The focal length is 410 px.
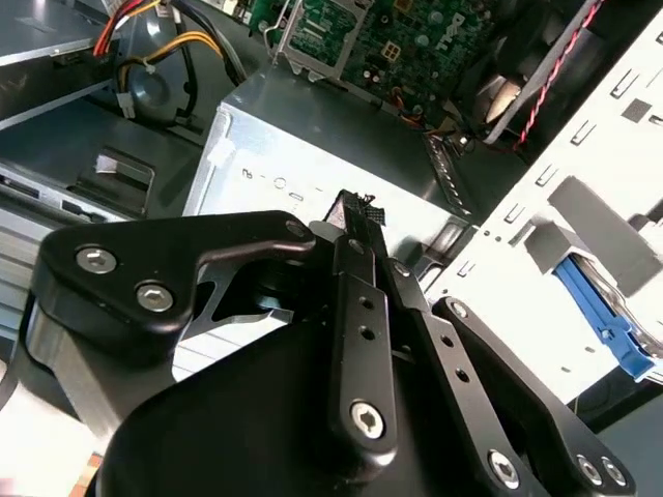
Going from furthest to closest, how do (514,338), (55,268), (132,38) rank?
(514,338), (132,38), (55,268)

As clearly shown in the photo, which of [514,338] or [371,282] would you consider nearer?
[371,282]

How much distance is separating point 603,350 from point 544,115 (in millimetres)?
411

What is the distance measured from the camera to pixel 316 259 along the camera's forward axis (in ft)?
0.378

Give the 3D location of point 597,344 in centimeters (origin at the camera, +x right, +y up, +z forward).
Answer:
(31.0, -11.3, 47.0)

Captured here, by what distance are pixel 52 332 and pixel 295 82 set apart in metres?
0.239

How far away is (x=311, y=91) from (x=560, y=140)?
16.0 centimetres

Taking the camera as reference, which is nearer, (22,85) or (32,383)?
(32,383)

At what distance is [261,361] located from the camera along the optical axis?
7.5 cm

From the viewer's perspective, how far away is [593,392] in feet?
5.538

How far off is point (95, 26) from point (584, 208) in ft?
1.304

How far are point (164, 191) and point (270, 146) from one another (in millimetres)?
115

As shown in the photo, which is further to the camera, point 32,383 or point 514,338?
point 514,338

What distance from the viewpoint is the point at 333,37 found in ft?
0.953

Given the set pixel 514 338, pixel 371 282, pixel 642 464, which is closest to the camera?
pixel 371 282

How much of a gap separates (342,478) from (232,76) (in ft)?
0.964

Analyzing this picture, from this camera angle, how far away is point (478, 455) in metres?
0.065

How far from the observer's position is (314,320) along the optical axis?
0.092 m

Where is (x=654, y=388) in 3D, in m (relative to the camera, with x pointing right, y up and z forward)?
(1.287, -0.565, 1.610)

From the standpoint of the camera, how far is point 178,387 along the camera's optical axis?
0.210ft

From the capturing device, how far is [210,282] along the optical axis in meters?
0.093

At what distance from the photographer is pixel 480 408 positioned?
0.076 meters

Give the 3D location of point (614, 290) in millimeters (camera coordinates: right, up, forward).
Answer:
(227, -35, 323)
